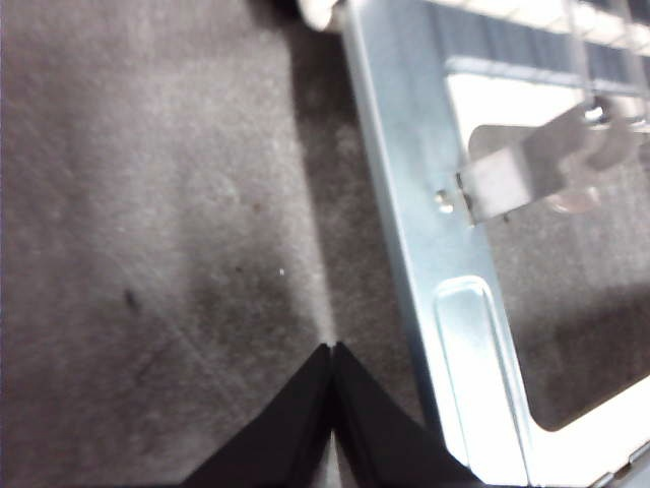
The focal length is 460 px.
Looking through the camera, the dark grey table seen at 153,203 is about 12.3cm away.
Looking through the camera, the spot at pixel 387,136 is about 11.3cm away.
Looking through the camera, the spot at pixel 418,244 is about 11.1cm away.
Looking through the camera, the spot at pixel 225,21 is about 14.5cm away.
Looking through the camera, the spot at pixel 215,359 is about 12.3cm away.
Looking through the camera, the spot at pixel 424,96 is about 12.3cm away.
